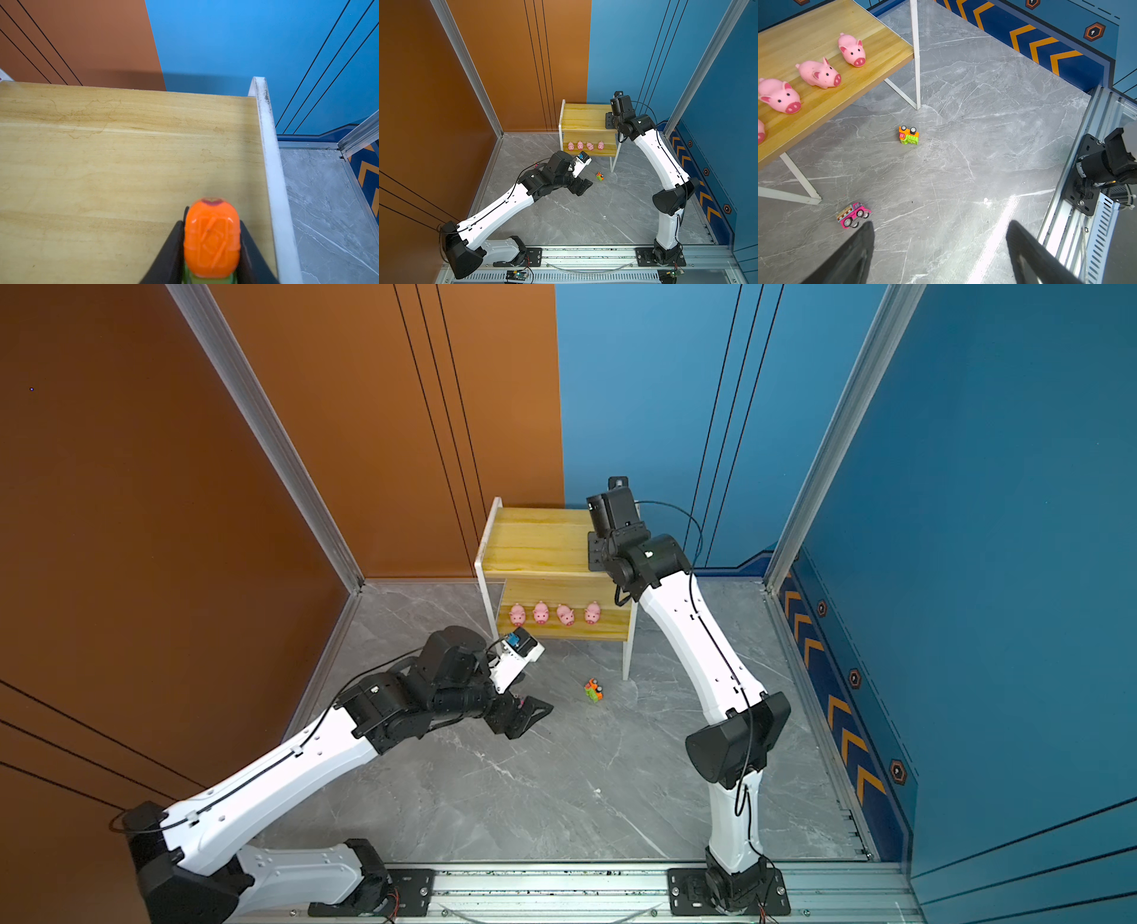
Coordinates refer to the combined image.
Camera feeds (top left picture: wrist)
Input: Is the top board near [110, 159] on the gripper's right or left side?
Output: left
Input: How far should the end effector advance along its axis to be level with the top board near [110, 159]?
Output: 54 mm
